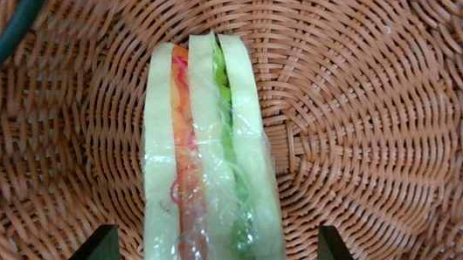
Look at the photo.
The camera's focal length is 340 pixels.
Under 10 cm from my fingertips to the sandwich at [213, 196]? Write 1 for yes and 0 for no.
1
